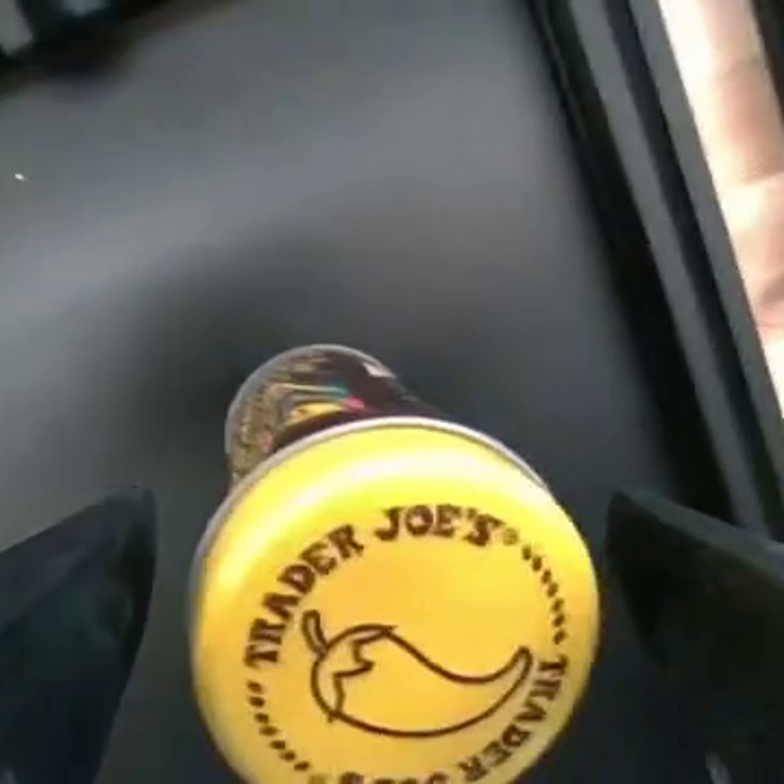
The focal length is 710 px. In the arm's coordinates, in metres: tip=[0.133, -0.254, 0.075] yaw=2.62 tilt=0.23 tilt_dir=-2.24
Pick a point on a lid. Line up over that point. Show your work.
Lid: at (395, 619)
Spot straight below the gripper: (389, 516)
Gap right in the picture ≈ -0.004 m
Gap up in the picture ≈ -0.003 m
Picture right, in the arm's axes = (cos(yaw), sin(yaw)) = (cos(2.62), sin(2.62)) = (-0.867, 0.498)
Picture up, in the arm's axes = (-sin(yaw), cos(yaw)) = (-0.498, -0.867)
Move = gap right × picture right + gap up × picture up = -0.004 × (-0.867, 0.498) + (-0.003) × (-0.498, -0.867) = (0.005, 0.001) m
Goal = tip + move = (0.133, -0.254) + (0.005, 0.001) = (0.138, -0.253) m
Distance to move = √(0.005² + 0.001²) = 0.005 m
Lined up before moving (within 0.02 m)? 0.005 < 0.02, so yes
